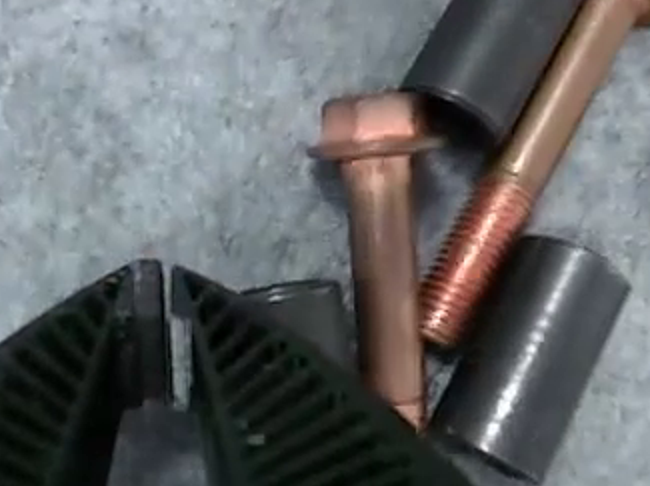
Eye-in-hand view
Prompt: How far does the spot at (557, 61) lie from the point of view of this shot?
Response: I'd say 14.2 centimeters.

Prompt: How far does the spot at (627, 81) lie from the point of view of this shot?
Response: I'd say 15.6 centimeters.

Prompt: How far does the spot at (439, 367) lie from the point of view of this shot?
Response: I'd say 14.2 centimeters.

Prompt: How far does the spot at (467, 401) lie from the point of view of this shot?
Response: I'd say 13.4 centimeters.

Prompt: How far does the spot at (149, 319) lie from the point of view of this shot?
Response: I'd say 11.8 centimeters.

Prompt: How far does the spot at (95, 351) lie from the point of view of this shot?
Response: I'd say 10.7 centimeters.

